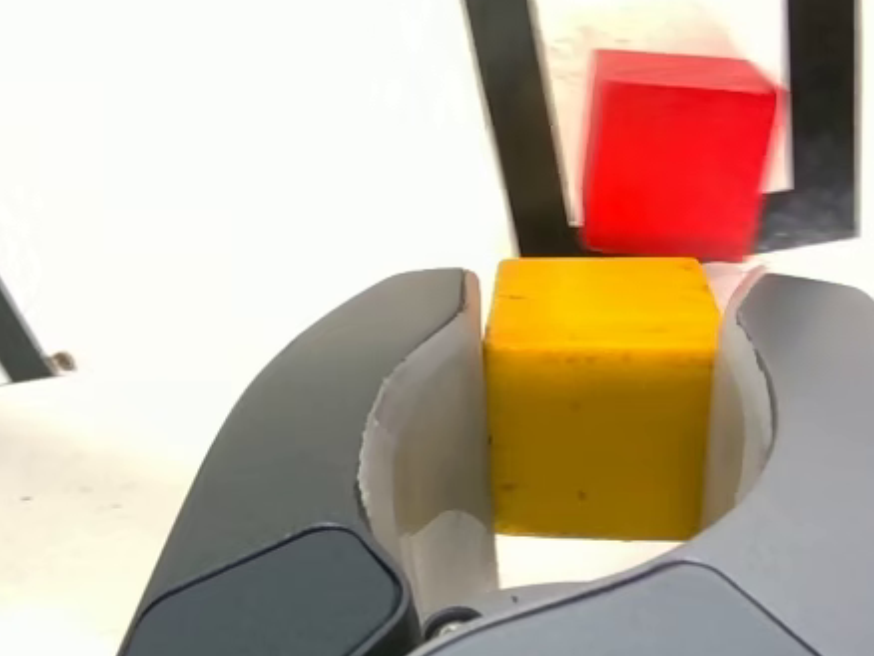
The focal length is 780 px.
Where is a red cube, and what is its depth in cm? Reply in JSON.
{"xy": [679, 130], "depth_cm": 17.1}
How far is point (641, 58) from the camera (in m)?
0.19
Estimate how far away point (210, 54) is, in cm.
21.3
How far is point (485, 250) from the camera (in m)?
0.23
